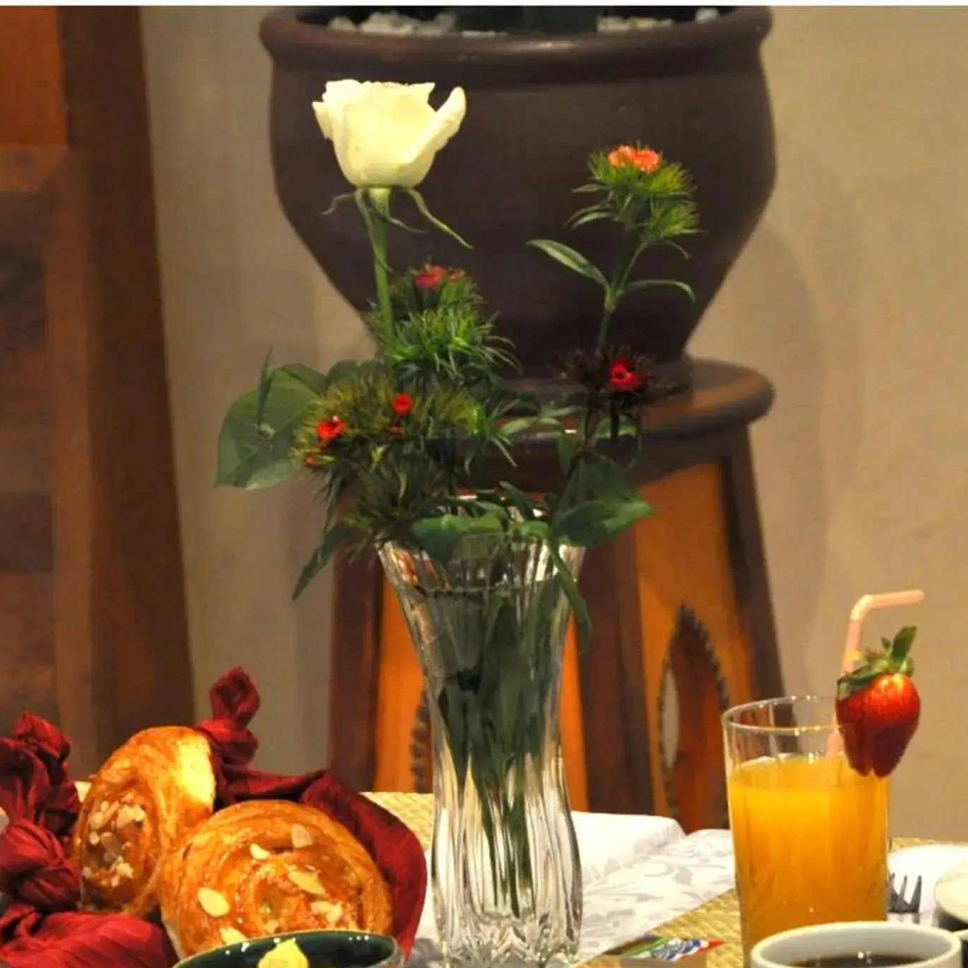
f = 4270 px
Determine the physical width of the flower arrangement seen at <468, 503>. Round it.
0.2 m
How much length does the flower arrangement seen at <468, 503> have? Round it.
0.4 m
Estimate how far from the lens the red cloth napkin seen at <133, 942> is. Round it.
2.0 m
